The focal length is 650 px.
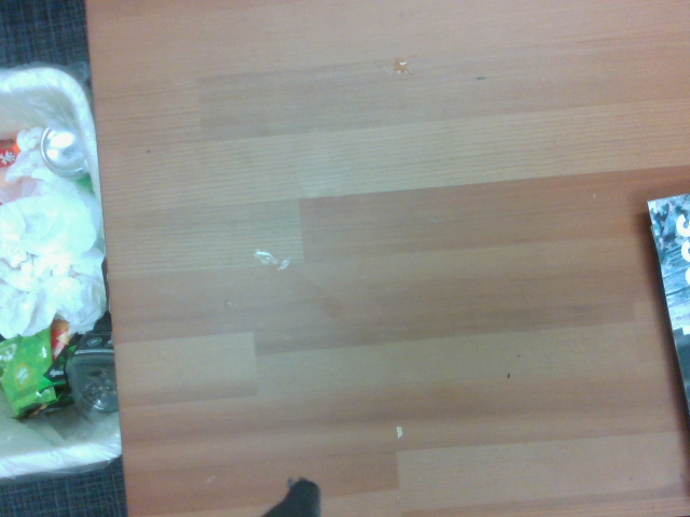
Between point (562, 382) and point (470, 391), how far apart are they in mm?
59

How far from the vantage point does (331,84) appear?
0.434 metres

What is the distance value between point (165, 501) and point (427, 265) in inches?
9.04

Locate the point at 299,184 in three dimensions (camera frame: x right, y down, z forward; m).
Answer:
(-0.031, -0.045, 0.433)

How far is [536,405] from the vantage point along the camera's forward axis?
427 mm

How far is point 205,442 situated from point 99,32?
27.9 centimetres

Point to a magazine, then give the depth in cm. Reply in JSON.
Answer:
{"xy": [675, 280], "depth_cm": 42.1}

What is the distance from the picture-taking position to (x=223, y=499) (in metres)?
0.428

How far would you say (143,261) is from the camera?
43.4 cm

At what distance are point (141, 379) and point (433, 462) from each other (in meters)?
0.198

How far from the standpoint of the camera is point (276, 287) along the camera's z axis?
1.415 ft

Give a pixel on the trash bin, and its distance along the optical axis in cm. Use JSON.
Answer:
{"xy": [50, 460], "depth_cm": 71.8}

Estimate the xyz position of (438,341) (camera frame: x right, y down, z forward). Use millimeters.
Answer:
(60, 59, 429)

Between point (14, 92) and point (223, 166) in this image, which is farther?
point (14, 92)

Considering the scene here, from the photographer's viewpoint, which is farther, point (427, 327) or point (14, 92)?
point (14, 92)

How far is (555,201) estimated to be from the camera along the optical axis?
43.1 cm

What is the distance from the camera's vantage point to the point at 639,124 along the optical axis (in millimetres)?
430

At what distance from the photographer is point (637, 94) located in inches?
16.96
